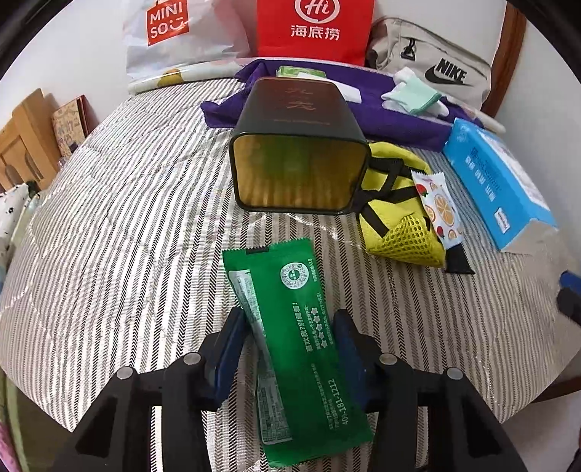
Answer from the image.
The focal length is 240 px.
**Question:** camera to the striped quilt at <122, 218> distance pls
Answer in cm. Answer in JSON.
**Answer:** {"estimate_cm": 15.5}

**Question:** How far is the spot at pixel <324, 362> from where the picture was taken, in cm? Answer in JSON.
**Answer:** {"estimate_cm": 10.2}

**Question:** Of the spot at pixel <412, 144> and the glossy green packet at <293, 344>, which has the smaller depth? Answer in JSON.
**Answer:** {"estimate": "glossy green packet at <293, 344>"}

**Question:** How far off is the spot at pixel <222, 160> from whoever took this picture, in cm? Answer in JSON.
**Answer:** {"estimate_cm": 19.9}

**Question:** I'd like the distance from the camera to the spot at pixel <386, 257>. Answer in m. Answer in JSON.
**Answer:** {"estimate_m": 0.149}

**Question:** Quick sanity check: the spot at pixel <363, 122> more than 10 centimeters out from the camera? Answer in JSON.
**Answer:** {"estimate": true}

